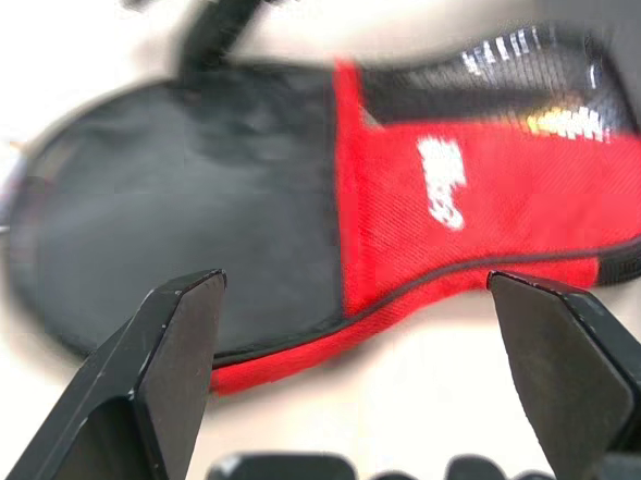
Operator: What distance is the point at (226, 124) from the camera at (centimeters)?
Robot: 22.0 cm.
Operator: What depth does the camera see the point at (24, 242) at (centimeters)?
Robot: 19.6 cm.
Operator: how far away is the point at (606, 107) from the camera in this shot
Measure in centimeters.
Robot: 20.3 cm.
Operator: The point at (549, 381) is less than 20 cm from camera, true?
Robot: Yes.
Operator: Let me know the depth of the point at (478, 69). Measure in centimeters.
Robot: 22.3 cm.
